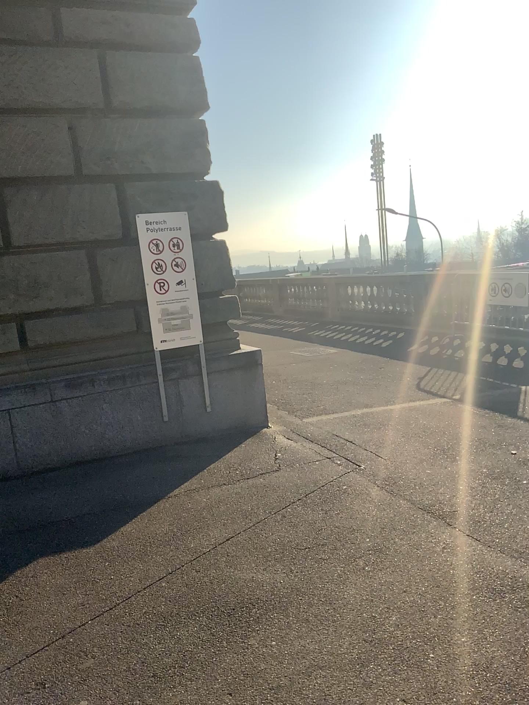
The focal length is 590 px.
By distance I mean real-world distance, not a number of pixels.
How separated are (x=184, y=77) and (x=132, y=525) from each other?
358cm

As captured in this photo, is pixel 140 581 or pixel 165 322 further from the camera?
pixel 165 322

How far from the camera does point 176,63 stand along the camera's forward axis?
481 centimetres

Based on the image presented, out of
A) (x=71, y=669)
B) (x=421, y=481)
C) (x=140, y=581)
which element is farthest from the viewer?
(x=421, y=481)

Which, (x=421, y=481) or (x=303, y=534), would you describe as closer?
(x=303, y=534)

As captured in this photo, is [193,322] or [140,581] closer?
[140,581]

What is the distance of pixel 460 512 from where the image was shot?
3.21 m

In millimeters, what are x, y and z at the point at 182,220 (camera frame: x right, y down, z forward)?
(-665, -1017, 4781)

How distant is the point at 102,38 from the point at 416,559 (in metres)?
4.32

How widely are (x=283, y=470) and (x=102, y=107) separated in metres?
3.17

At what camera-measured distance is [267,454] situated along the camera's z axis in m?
4.58

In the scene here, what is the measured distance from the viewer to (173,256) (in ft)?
15.7

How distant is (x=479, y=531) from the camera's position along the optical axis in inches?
125

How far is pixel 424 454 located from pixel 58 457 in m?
2.82

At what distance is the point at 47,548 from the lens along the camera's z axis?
326cm

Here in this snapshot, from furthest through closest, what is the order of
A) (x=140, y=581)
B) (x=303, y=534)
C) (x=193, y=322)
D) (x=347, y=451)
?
(x=193, y=322)
(x=347, y=451)
(x=303, y=534)
(x=140, y=581)

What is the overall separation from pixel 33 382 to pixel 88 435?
611mm

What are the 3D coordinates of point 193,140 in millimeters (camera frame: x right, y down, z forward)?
(-596, -1729, 4953)

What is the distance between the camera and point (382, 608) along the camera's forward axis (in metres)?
2.52

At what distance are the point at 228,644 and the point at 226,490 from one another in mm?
1579

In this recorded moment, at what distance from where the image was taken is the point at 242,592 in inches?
107

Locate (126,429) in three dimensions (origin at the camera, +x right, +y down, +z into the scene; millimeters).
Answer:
(-1128, 701, 4836)

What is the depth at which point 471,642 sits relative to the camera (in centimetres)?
227
